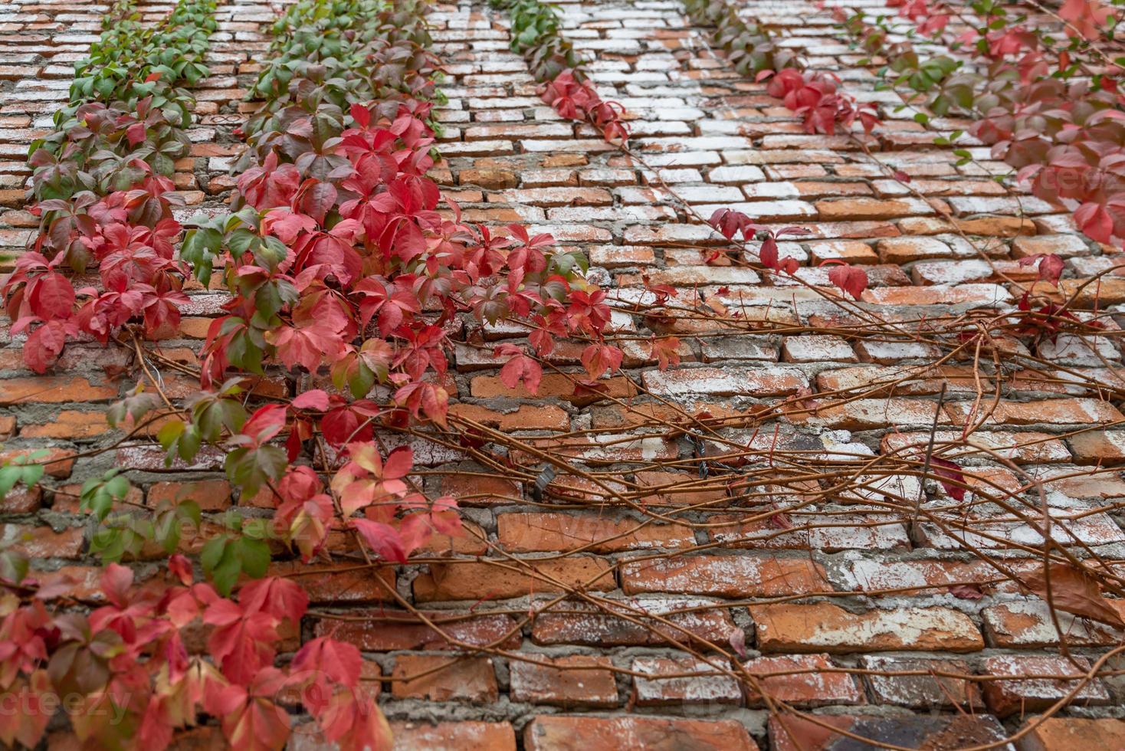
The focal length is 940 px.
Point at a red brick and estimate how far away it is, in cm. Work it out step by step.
Pixel: (860, 630)
Endpoints: (755, 625), (978, 632)
Size in the image = sqrt((978 - 755)**2 + (632 - 625)**2) = 223 px
Real size ~ 24.5 cm
Depth = focal length * real size / size in the image = 940 * 24.5 / 223 = 103.3 cm
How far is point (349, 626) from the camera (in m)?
1.000
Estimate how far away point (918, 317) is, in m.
1.370
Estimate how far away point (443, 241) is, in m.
1.231
